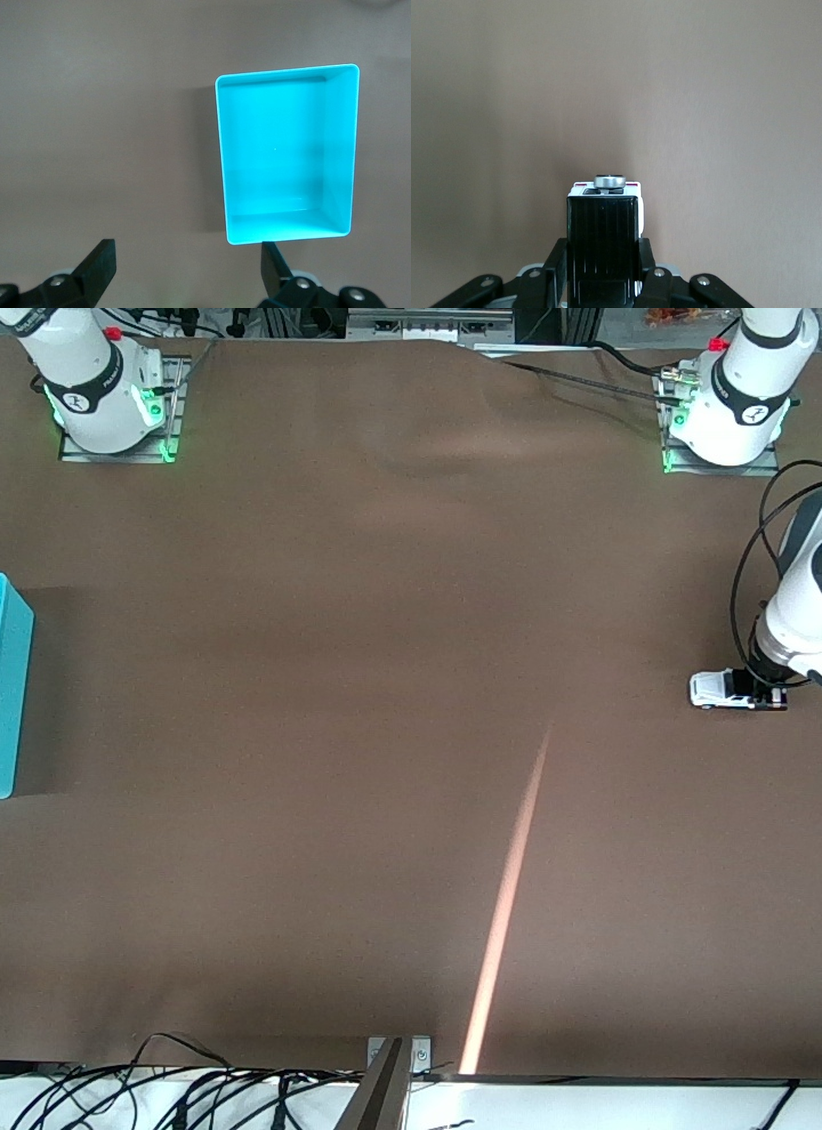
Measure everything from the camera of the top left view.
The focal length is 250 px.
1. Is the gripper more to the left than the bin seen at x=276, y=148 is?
Yes
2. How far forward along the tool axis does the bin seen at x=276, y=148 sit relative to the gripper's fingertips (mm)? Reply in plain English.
About 387 mm along the axis.
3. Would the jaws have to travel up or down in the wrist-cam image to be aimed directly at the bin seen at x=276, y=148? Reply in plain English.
Go up to aim at the bin seen at x=276, y=148.
